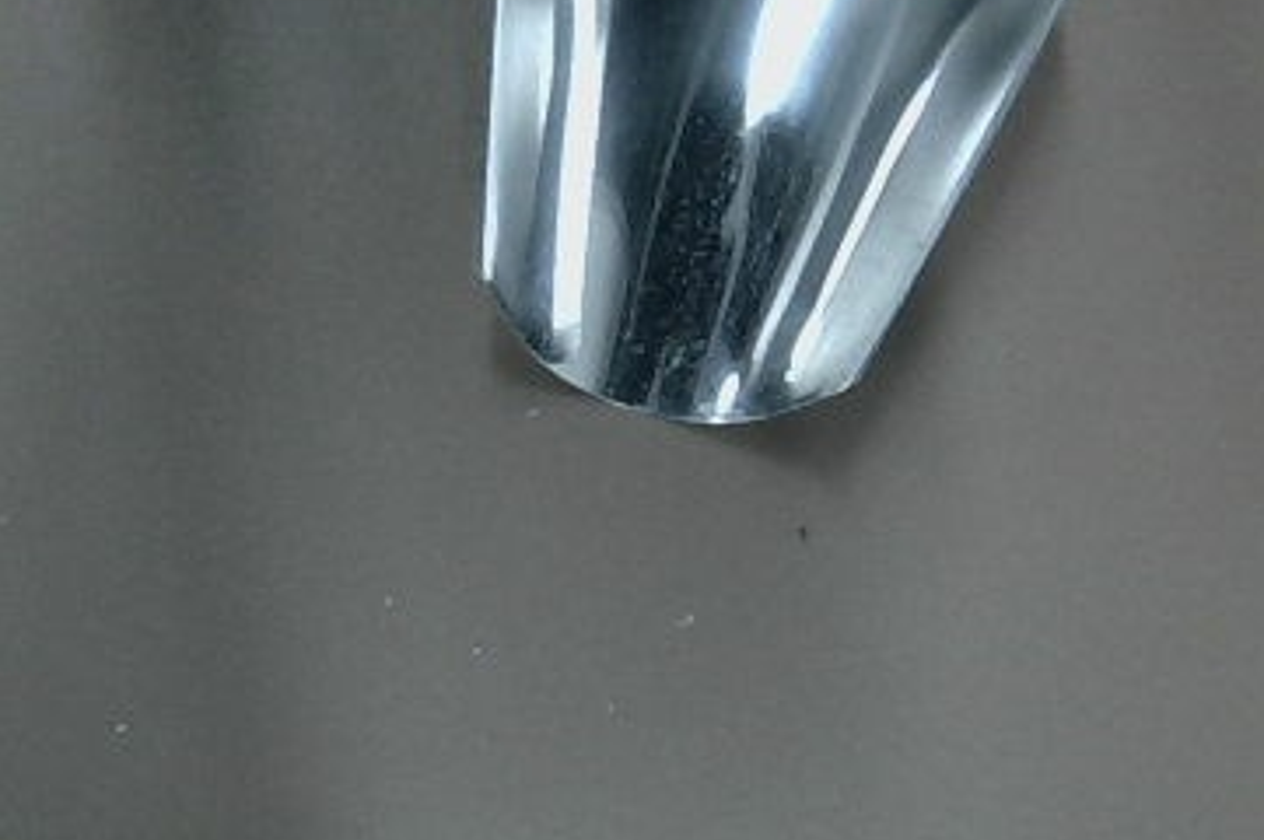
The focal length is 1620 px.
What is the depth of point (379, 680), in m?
0.298
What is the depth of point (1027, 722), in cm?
30.1
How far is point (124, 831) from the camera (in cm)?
29.7
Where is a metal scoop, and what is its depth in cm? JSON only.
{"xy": [800, 54], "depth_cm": 27.6}
